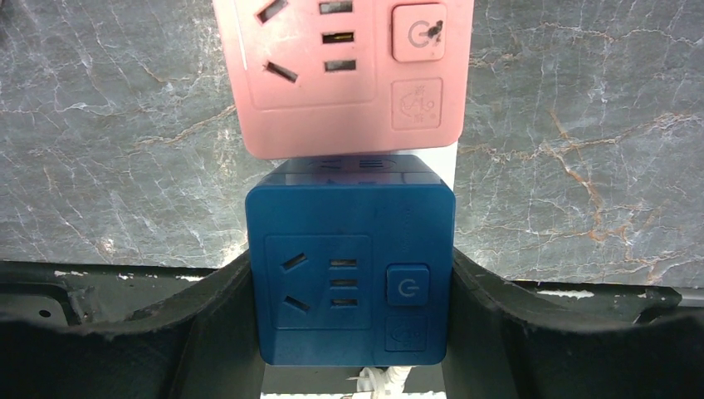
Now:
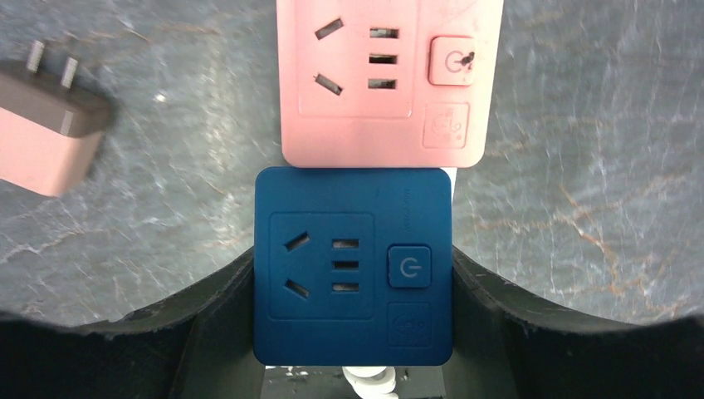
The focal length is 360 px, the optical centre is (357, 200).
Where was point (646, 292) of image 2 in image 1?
[628, 242]
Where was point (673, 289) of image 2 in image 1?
[658, 242]
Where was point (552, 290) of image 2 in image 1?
[527, 230]
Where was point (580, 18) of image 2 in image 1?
out of view
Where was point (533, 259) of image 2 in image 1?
[510, 194]
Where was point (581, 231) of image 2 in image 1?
[568, 167]
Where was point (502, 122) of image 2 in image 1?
[492, 24]
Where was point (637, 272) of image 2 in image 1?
[622, 219]
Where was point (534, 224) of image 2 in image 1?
[516, 153]
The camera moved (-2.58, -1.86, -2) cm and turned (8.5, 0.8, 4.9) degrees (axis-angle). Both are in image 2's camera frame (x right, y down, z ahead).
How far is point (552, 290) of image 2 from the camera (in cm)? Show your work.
Match in image 1: (527, 230)
Lens distortion: small
With the camera's turn undone = (527, 230) rotated by (-8.5, -0.8, -4.9) degrees = (529, 270)
Disparity in x = 529 - 552 = -23 px
Pixels from centre = 529 - 357 = 172 px
Depth = (focal length * move right - pixels from centre * move ahead) / disparity = (360 * (-2.58) - 172 * (-2)) / (-23) = (-928.8 - (-344)) / (-23) = -584.8 / (-23) = 25.4 cm
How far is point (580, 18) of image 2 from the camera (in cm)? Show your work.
Match in image 1: out of view, so can't triangulate
Depth by eye ≈ 18.6 cm
